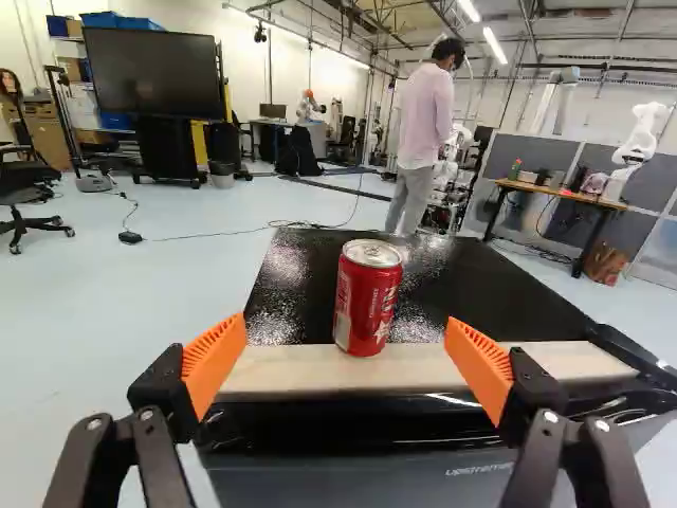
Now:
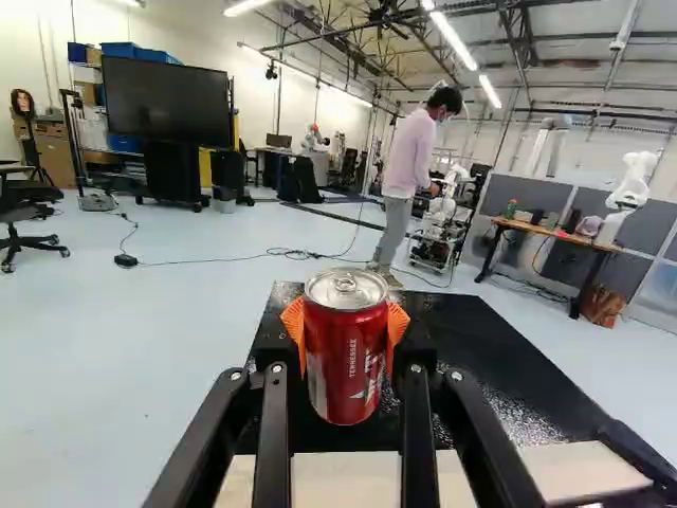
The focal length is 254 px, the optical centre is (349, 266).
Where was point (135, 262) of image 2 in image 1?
[140, 239]
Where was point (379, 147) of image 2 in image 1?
[378, 113]
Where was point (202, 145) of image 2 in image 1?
[194, 118]
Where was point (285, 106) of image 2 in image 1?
[276, 72]
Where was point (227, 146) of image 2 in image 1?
[220, 118]
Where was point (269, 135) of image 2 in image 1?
[262, 106]
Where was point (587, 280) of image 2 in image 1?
[590, 239]
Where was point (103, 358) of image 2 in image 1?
[120, 326]
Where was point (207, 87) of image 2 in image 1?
[194, 54]
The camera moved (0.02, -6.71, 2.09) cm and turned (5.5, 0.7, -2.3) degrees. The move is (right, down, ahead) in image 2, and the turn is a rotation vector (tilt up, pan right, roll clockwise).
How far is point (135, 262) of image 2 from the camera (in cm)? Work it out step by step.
In image 1: (140, 239)
Lens distortion: small
Corrected for the turn = (140, 239) rotated by (-5.5, -0.7, 2.3) degrees = (137, 255)
Shift in y = 255 - 262 = -7 px, too small to triangulate
Depth by eye ≈ 205.5 cm
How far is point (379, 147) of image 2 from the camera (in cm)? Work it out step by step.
In image 1: (378, 113)
Lens distortion: small
Corrected for the turn = (378, 113) rotated by (-5.5, -0.7, 2.3) degrees = (379, 146)
Shift in y = 146 - 147 = -1 px, too small to triangulate
Depth by eye ≈ 736.3 cm
